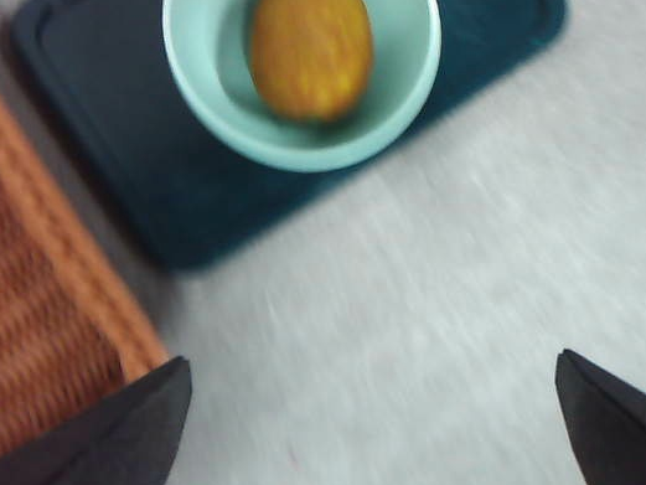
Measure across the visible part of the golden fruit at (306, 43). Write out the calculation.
True span ≈ 5.8 cm
Edges: (251, 39), (372, 48)
Apparent span = sqrt((372 - 251)^2 + (48 - 39)^2) = 121 px
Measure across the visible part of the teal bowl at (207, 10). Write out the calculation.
True span ≈ 12.0 cm
Edges: (166, 53), (439, 53)
Apparent span = 439 - 166 = 273 px
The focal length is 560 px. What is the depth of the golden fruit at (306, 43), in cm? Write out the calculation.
Depth = focal length * true span / apparent span = 560 * 5.8 / 121 = 26.8 cm
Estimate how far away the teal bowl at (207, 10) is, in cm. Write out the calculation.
Depth = focal length * true span / apparent span = 560 * 12.0 / 273 = 24.6 cm
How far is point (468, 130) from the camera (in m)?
0.316
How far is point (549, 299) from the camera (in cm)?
31.5
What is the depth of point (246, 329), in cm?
29.7
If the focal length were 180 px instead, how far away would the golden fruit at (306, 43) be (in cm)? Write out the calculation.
Depth = focal length * true span / apparent span = 180 * 5.8 / 121 = 8.6 cm
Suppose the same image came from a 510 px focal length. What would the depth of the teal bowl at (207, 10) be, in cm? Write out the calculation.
Depth = focal length * true span / apparent span = 510 * 12.0 / 273 = 22.4 cm
